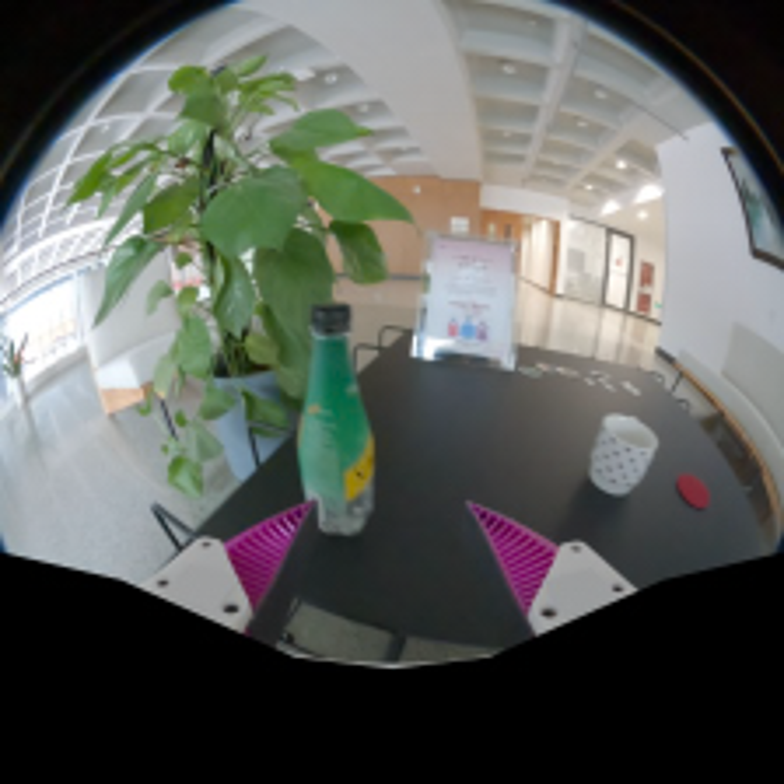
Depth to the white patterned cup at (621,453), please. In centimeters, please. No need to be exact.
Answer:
Depth: 29 centimeters.
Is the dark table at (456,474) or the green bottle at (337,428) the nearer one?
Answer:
The green bottle, I think.
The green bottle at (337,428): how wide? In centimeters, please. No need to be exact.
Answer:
I'd say 5 centimeters.
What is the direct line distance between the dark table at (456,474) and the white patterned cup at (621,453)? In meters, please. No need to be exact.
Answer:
That's roughly 0.21 meters.
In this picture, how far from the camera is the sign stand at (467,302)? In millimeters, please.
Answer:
Maybe 716 millimeters.
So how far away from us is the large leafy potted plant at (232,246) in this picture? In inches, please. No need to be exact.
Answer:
14 inches, roughly.
